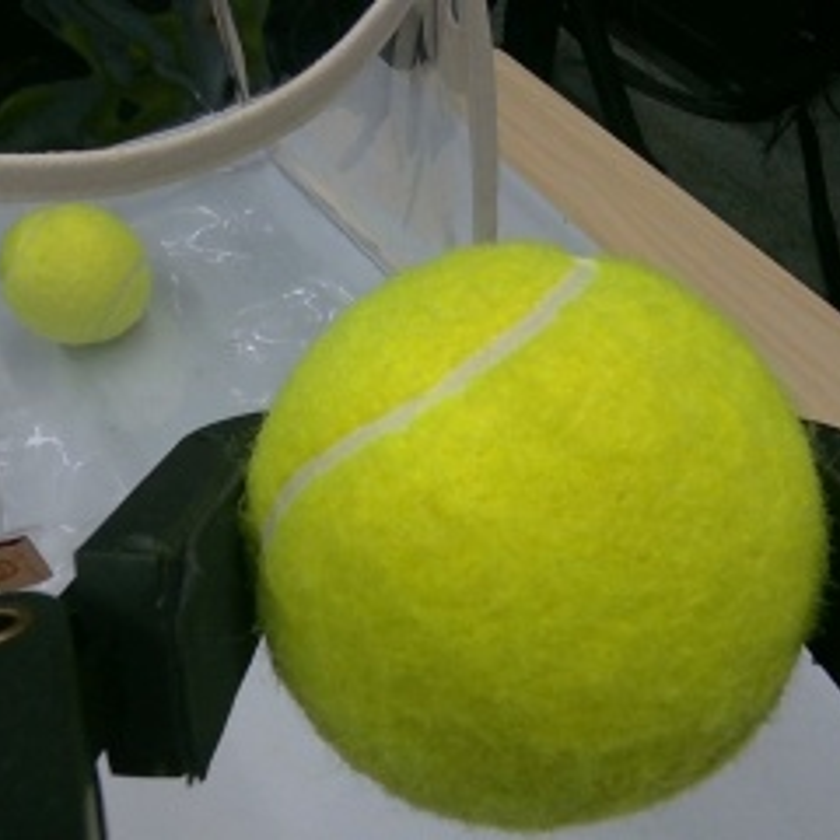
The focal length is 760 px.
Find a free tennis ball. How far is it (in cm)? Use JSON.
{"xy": [533, 516], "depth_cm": 6.6}
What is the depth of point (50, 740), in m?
0.05
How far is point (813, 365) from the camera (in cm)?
41.4
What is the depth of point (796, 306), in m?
0.44
